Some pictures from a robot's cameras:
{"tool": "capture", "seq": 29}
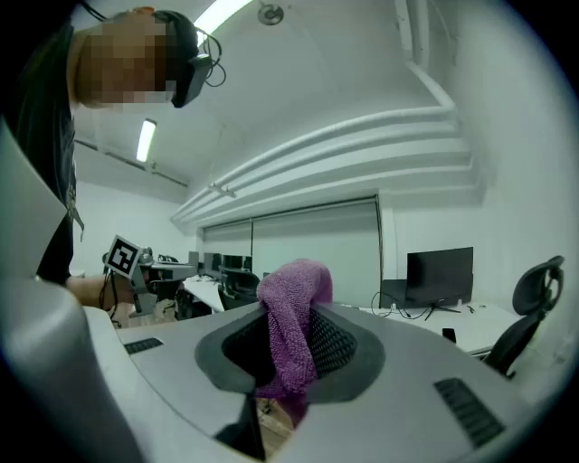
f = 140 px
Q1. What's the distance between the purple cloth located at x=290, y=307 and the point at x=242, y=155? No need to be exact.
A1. 252 centimetres

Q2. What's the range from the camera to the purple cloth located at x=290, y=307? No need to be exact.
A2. It's roughly 9 centimetres from the lens.

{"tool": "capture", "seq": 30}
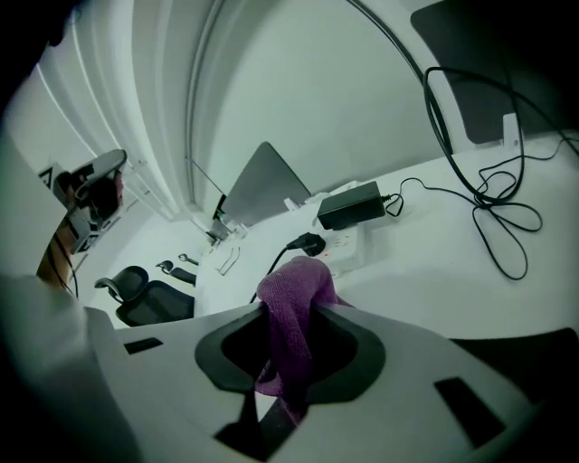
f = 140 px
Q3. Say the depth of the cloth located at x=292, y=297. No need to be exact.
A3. I'd say 9 centimetres.

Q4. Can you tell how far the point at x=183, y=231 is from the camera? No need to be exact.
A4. I'd estimate 295 centimetres.

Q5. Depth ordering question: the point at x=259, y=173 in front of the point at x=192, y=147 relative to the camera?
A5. Yes.

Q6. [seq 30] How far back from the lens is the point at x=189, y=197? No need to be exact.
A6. 231 centimetres or so.

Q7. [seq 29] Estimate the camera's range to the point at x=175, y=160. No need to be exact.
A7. Estimated at 248 centimetres.

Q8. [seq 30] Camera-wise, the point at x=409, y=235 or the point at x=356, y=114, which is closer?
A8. Going with the point at x=409, y=235.

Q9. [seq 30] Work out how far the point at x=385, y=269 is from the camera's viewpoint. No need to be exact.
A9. That's 15 centimetres.

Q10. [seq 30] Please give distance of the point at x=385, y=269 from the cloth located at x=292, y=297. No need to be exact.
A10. ~13 centimetres

